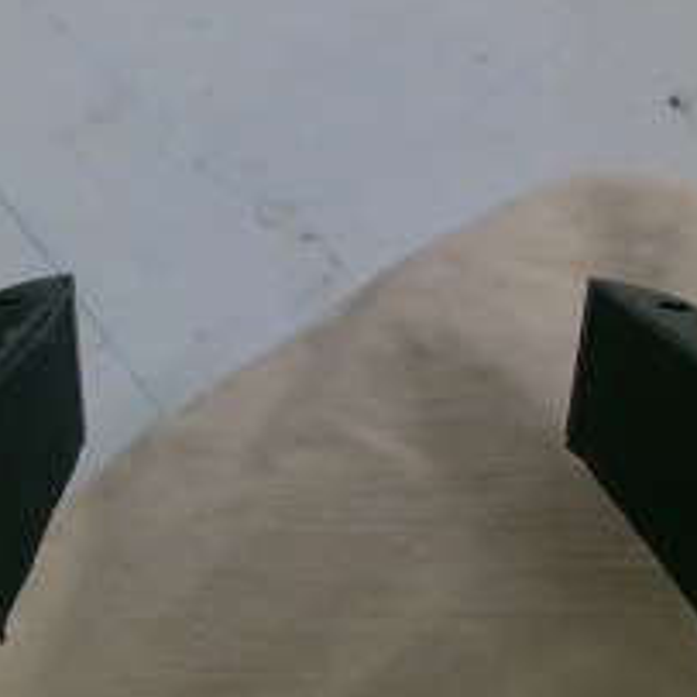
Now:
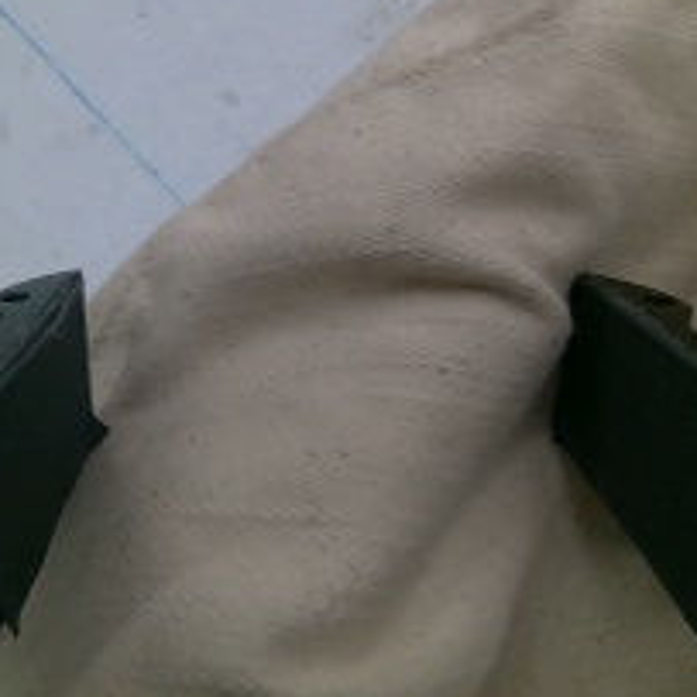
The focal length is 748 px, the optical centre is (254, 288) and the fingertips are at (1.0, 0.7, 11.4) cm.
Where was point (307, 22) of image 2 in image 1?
[259, 290]
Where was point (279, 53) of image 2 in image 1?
[238, 309]
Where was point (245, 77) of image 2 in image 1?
[213, 322]
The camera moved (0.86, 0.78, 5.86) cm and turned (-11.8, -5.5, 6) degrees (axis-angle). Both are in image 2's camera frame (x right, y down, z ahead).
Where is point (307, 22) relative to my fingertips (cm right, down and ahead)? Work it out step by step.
In image 1: (259, 290)
Lens distortion: small
Corrected for the turn = (259, 290) rotated by (11.8, 5.5, -6) degrees = (324, 129)
Shift in y = 129 - 22 = 107 px
Pixels from centre = 129 - 288 = -159 px
Depth = (focal length * move down - pixels from centre * move ahead) / shift = (748 * 0.78 - (-159) * 5.86) / 107 = (583.44 - (-931.74)) / 107 = 1515.18 / 107 = 14.2 cm
Right of the camera = (x - centre x) * depth / focal length = (307 - 254) * 14.2 / 748 = 1.0 cm
Down from the camera = (y - centre y) * depth / focal length = (22 - 288) * 14.2 / 748 = -5.0 cm
From the fingertips = (right, down, depth) - fingertips = (1.0, -5.0, 14.2) - (1.0, 0.7, 11.4) = (0.0, -5.7, 2.8) cm
Between the fingers? no
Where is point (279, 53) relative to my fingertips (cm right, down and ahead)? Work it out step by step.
In image 1: (238, 309)
Lens distortion: small
Corrected for the turn = (238, 309) rotated by (11.8, 5.5, -6) degrees = (304, 151)
Shift in y = 151 - 53 = 98 px
Pixels from centre = 151 - 288 = -137 px
Depth = (focal length * move down - pixels from centre * move ahead) / shift = (748 * 0.78 - (-137) * 5.86) / 98 = (583.44 - (-802.82)) / 98 = 1386.26 / 98 = 14.1 cm
Right of the camera = (x - centre x) * depth / focal length = (279 - 254) * 14.1 / 748 = 0.5 cm
Down from the camera = (y - centre y) * depth / focal length = (53 - 288) * 14.1 / 748 = -4.4 cm
From the fingertips = (right, down, depth) - fingertips = (0.5, -4.4, 14.1) - (1.0, 0.7, 11.4) = (-0.5, -5.1, 2.7) cm
Between the fingers? no
